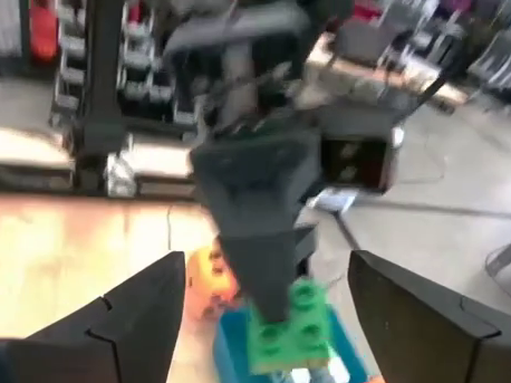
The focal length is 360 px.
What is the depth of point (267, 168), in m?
0.165
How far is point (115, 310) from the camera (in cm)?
6.7
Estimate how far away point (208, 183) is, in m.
0.168
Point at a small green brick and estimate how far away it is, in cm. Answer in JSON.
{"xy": [288, 345], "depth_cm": 14.0}
